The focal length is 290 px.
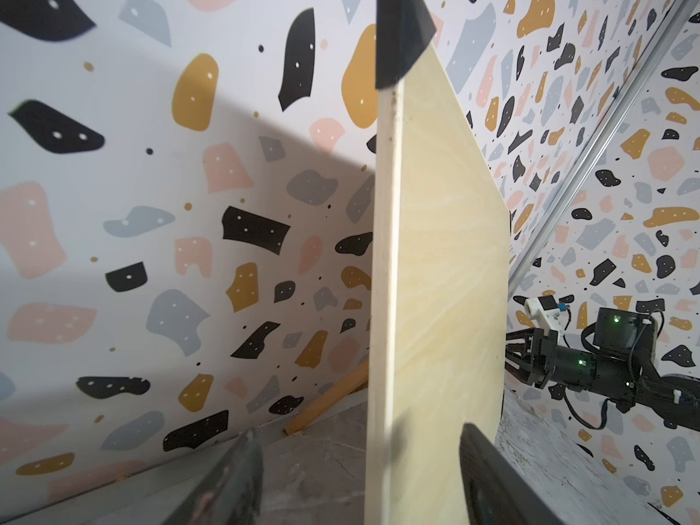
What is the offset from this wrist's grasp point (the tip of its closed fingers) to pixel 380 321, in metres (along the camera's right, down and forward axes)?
(0.004, -0.038, -0.013)

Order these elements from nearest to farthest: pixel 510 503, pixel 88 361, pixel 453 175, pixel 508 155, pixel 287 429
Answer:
pixel 510 503
pixel 453 175
pixel 88 361
pixel 287 429
pixel 508 155

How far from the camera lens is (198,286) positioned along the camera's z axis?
21.9 centimetres

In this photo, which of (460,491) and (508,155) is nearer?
(460,491)

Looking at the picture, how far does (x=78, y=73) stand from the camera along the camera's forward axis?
0.135 m

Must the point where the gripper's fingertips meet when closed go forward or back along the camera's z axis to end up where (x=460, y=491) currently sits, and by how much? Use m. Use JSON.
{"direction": "forward", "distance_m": 0.055}

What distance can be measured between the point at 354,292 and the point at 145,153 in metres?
0.238

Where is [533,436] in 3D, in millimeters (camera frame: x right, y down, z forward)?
(338, 300, 515)

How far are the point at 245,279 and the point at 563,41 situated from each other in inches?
19.78

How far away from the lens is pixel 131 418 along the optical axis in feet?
0.756

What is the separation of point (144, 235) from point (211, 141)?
65 millimetres

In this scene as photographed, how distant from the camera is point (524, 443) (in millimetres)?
479

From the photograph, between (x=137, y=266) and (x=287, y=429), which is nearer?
(x=137, y=266)

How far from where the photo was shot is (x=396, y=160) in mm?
78

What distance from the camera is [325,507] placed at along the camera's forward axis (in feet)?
0.858

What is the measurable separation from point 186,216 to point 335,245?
138 mm

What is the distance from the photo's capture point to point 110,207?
0.164m

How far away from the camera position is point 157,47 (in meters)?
0.147

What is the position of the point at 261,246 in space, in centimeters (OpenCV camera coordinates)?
(-7.0, -1.2, 24.0)

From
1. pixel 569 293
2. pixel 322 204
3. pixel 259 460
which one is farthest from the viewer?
pixel 569 293

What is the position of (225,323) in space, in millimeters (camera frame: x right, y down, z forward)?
(-103, 48, 250)

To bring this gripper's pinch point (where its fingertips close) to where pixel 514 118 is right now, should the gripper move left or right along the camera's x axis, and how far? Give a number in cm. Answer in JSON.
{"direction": "right", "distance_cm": 23.0}

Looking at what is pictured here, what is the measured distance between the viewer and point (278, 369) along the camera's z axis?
324mm

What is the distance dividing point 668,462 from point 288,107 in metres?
0.867

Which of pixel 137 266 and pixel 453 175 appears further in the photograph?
pixel 137 266

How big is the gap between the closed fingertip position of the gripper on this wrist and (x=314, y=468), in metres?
0.247
